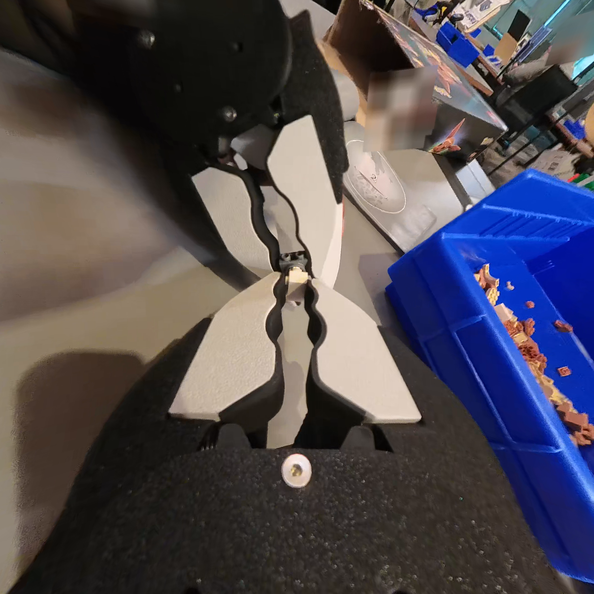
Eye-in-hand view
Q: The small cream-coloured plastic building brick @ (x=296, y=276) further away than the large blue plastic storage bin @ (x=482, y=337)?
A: no
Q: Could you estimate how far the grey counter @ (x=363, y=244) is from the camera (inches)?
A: Close to 10.2 inches.
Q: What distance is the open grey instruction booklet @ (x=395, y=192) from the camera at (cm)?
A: 33.0 centimeters from the camera.
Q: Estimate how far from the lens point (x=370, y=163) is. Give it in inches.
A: About 12.7 inches from the camera.
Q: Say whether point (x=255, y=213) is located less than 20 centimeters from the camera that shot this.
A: yes
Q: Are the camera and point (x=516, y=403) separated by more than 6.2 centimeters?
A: yes
